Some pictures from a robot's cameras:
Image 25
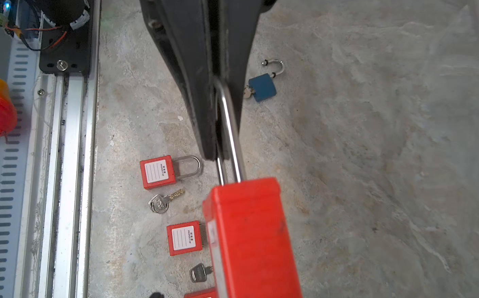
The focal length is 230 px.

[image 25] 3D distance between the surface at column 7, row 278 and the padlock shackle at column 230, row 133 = 39 cm
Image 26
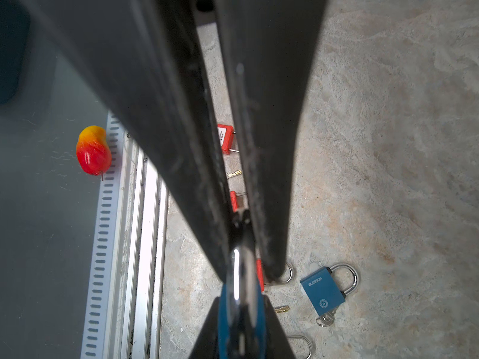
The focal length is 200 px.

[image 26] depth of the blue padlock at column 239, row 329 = 6 cm
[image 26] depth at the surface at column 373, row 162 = 29 cm
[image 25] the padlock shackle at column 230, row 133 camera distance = 8 cm
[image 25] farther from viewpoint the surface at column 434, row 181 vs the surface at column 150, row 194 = the surface at column 434, row 181
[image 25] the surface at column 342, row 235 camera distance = 36 cm
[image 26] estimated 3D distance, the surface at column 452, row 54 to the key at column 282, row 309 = 41 cm
